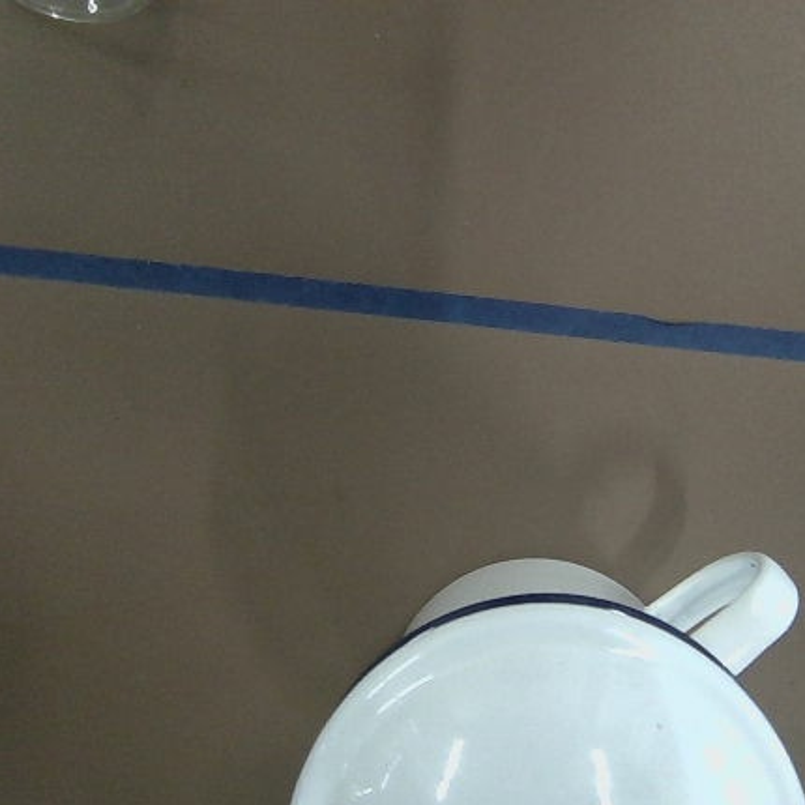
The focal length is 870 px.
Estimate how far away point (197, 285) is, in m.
0.288
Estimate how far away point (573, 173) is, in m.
0.283
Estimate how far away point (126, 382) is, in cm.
29.0
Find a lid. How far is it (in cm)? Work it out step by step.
Position in the image: (525, 725)
Opposite edges: (313, 747), (781, 747)
Size in pixels = 781 - 313 = 468 px
Real size ~ 9.5 cm
Depth = focal length * real size / size in pixels = 870 * 9.5 / 468 = 17.7 cm
